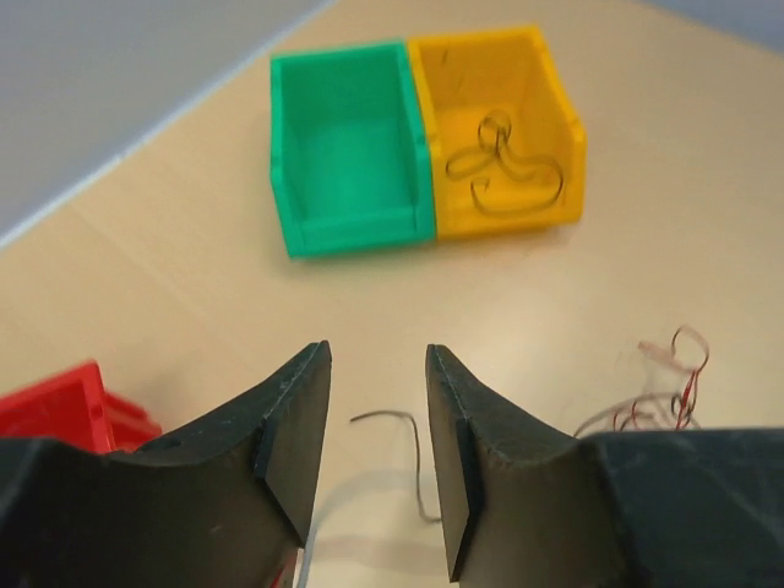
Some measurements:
Query: What left-right shift would put the TCP in line with the red plastic bin seen at column 69, row 407?
Result: 206 mm to the left
Query: By how much, and which way, is the yellow bin seen at column 505, row 131 off to the side of the gripper?
Result: 112 mm to the right
Query: How far is the yellow bin seen at column 505, row 131 in front of your fingers, counting only the direction they point?
Result: 331 mm
Query: I need the approach-axis distance from the fingertips to the red plastic bin seen at column 69, row 407.
Result: 59 mm
